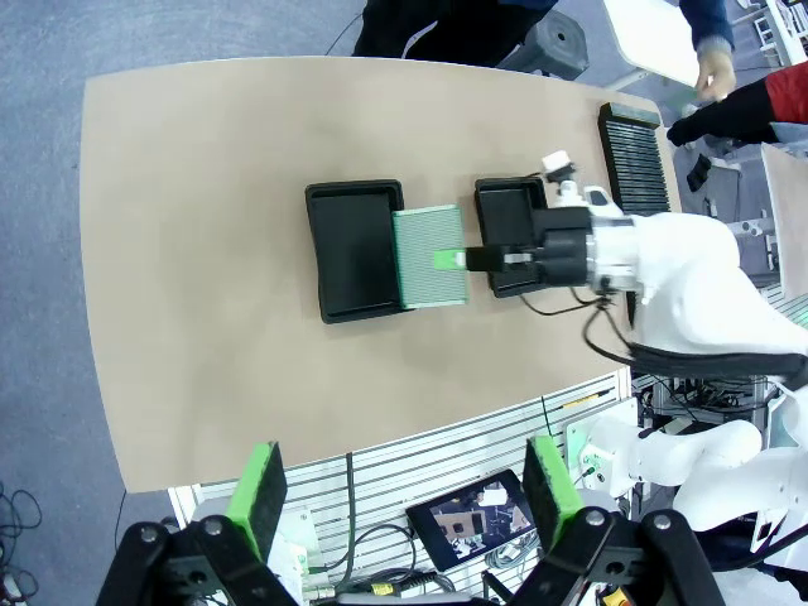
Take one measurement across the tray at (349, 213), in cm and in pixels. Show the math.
Real size ≈ 19.0 cm
Edge pixels: (352, 182), (369, 317)
Apparent size = √((369 - 352)² + (317 - 182)²) = 136 px
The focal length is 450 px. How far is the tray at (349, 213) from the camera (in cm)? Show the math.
Distance from the camera = focal length × real size / apparent size = 450 × 19.0 / 136 = 62.9 cm
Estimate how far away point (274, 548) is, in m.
0.660
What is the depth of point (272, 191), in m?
0.596
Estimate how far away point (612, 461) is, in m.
0.889
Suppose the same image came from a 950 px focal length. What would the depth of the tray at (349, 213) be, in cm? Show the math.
Distance from the camera = focal length × real size / apparent size = 950 × 19.0 / 136 = 132.7 cm
